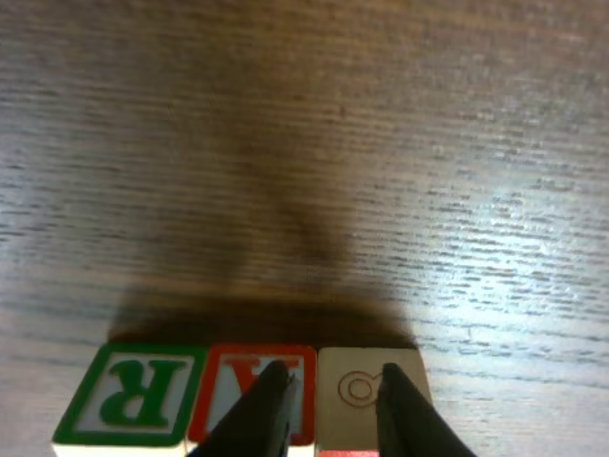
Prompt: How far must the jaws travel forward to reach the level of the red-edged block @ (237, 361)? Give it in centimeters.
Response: about 1.7 centimeters

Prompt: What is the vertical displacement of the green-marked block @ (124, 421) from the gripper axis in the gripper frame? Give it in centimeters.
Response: 1.2 centimeters down

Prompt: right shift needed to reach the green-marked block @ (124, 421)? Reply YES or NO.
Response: NO

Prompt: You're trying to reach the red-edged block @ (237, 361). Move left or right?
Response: left

